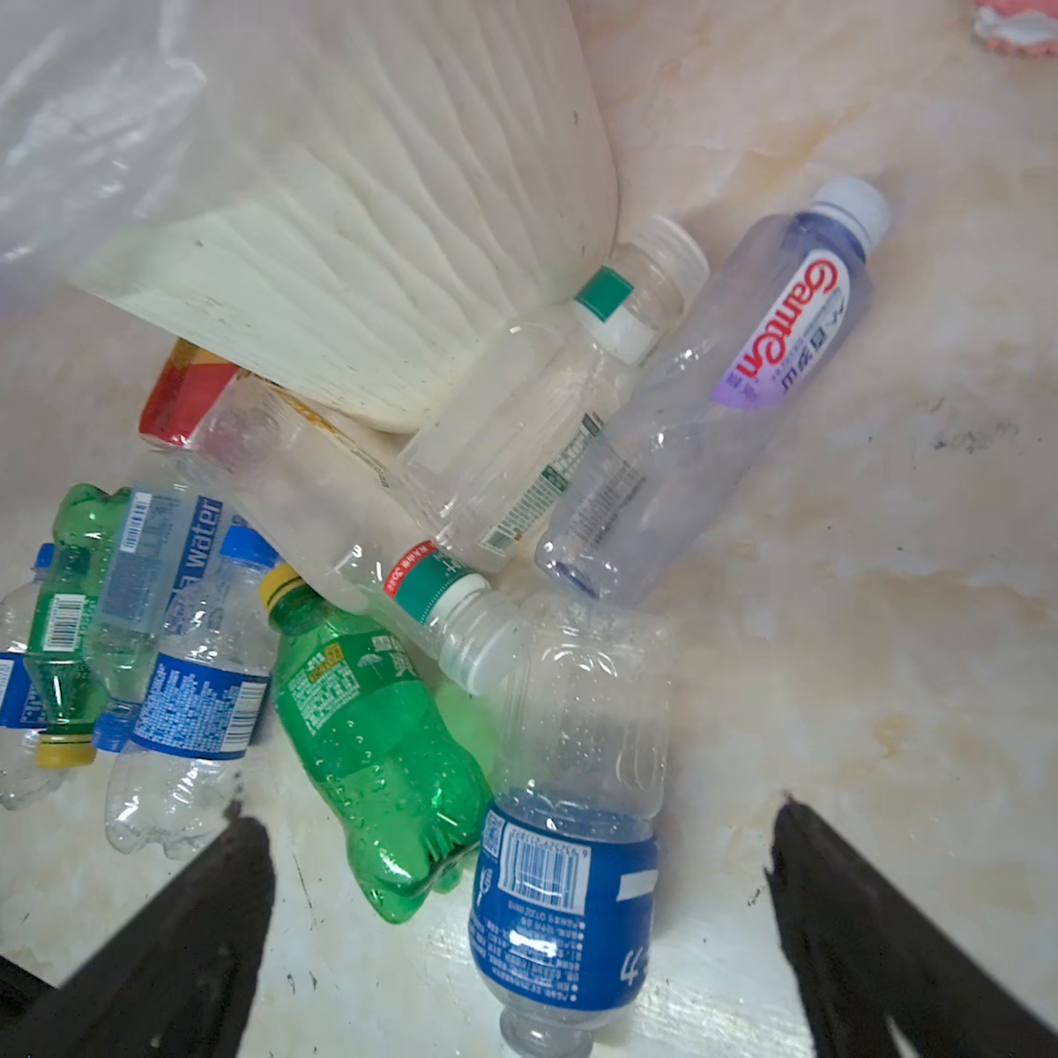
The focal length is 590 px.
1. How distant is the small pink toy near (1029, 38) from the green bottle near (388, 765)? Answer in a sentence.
The distance of the green bottle near (388, 765) from the small pink toy near (1029, 38) is about 37.9 centimetres.
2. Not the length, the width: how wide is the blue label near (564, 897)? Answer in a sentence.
To grasp the blue label near (564, 897), the gripper must open about 6.0 centimetres.
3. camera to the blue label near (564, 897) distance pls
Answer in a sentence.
The estimated depth of the blue label near (564, 897) from the camera is 19.0 centimetres.
